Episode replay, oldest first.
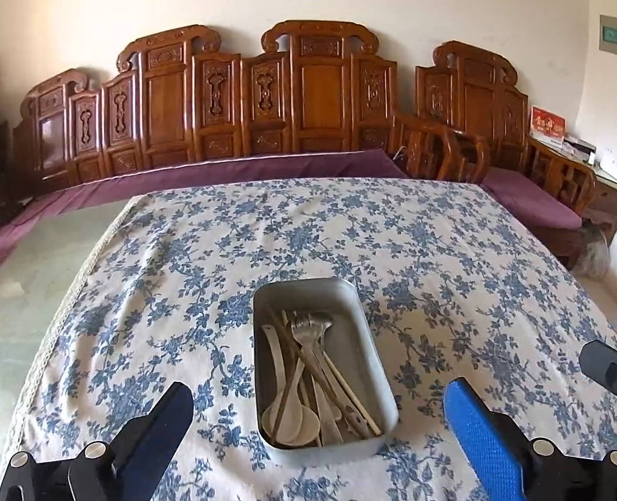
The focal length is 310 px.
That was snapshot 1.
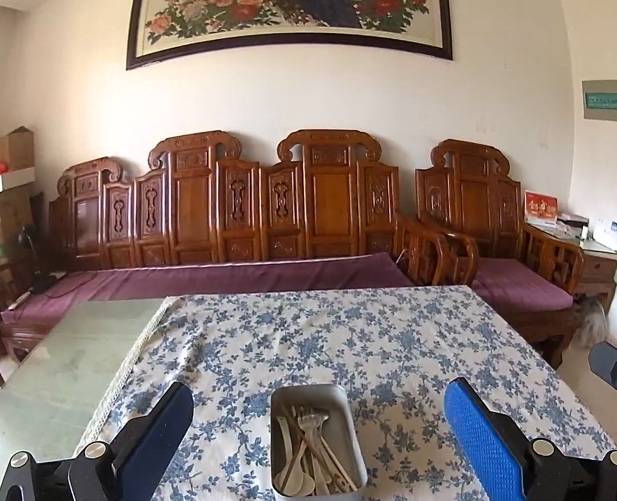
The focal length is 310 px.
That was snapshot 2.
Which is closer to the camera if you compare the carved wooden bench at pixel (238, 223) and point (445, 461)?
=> point (445, 461)
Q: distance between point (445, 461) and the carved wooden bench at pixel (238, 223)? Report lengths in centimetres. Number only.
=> 140
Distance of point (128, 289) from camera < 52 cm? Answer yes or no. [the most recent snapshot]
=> no
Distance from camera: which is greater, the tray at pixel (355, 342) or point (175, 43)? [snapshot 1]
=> point (175, 43)
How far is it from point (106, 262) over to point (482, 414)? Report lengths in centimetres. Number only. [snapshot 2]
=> 192
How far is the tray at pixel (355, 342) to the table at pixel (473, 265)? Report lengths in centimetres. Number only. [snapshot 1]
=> 29
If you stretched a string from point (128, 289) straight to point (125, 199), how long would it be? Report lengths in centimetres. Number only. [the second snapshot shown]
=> 58
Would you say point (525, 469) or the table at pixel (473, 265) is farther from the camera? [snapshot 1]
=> table at pixel (473, 265)
